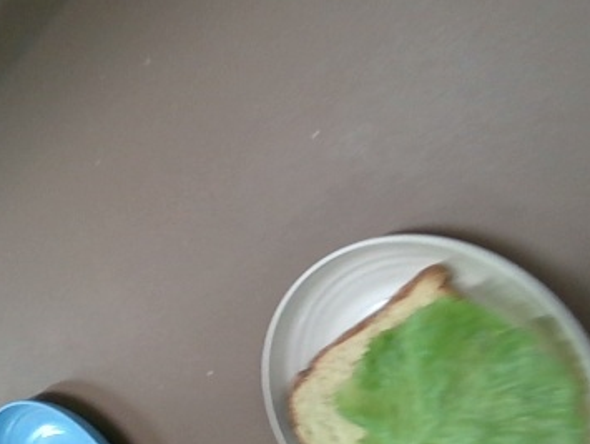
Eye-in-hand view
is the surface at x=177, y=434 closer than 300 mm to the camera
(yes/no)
No
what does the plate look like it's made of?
It looks like plastic or ceramic, but I can't tell which from this photo.
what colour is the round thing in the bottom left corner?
It's blue.
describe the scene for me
A plate holding a slice of bread topped with lettuce sits at the lower right, partly cut off by the frame. Part of another round dish or container shows in the bottom left corner. The rest is a mostly bare, plain surface with a few small specks on it.
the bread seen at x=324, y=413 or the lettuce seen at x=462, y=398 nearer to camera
The lettuce
